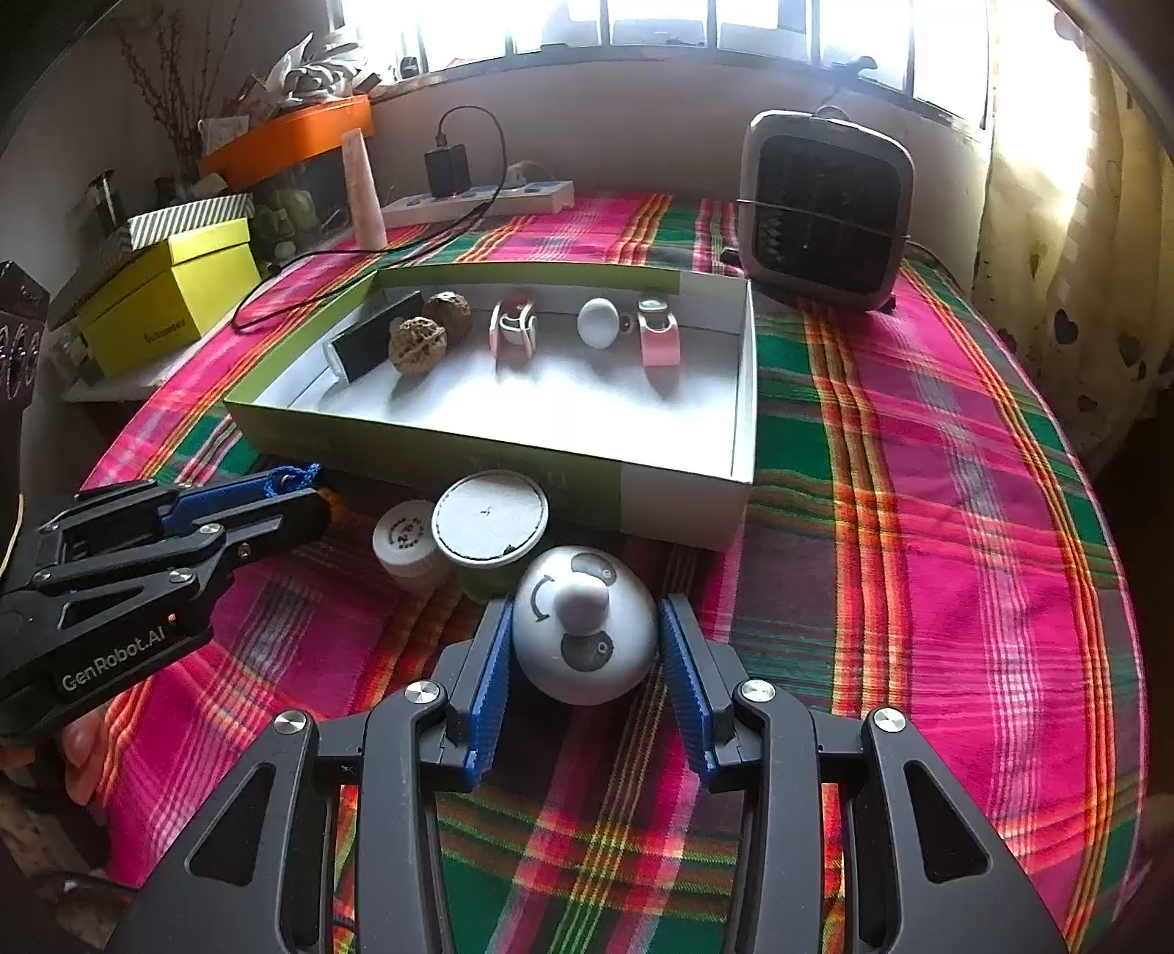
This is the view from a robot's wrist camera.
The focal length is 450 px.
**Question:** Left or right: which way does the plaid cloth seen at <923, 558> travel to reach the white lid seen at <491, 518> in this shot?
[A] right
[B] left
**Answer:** [B]

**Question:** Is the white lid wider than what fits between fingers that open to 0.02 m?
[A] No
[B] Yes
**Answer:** [B]

